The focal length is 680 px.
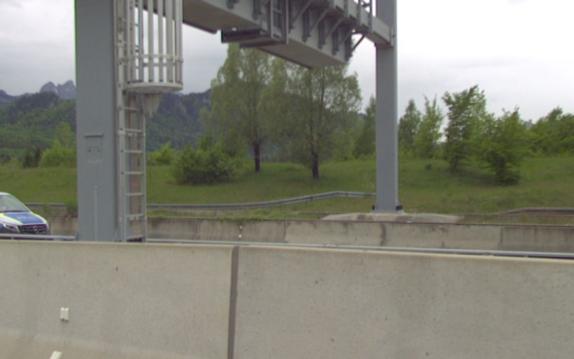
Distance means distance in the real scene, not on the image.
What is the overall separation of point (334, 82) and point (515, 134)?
1305cm

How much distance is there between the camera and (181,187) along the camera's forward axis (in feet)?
185

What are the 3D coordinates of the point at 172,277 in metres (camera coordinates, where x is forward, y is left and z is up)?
(4.86, 0.83, -0.69)

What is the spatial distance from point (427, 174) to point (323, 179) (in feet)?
26.6

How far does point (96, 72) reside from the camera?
8950 millimetres

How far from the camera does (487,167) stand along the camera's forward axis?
5518 cm

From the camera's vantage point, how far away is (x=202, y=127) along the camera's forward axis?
58.0 m

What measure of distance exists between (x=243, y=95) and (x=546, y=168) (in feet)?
79.4

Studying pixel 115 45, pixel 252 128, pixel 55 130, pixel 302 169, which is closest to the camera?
pixel 115 45

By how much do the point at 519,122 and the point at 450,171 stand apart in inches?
269

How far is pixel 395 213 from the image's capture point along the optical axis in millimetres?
22538

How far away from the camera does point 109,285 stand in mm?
5170

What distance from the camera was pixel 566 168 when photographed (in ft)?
175

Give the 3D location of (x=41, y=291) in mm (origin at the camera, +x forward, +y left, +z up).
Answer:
(5655, 2083, -923)

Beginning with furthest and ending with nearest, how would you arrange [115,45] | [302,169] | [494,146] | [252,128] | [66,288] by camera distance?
[302,169], [252,128], [494,146], [115,45], [66,288]

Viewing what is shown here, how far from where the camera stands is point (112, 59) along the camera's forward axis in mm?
8914

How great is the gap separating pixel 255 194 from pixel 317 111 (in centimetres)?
739

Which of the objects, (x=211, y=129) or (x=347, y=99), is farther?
(x=211, y=129)

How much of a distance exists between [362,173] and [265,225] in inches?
1296

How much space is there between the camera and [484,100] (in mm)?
63409

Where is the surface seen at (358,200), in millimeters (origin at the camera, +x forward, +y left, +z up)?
(43834, -4524, -1293)

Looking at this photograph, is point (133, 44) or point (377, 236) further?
point (377, 236)
